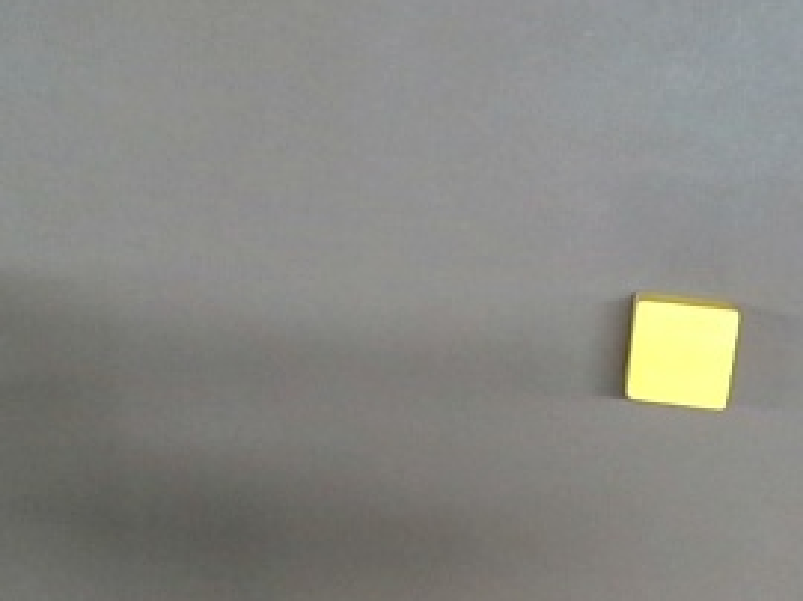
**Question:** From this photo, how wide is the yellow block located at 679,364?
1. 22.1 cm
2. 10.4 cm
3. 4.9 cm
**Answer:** 3

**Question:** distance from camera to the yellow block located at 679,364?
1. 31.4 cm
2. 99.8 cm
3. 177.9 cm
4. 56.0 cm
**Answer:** 4

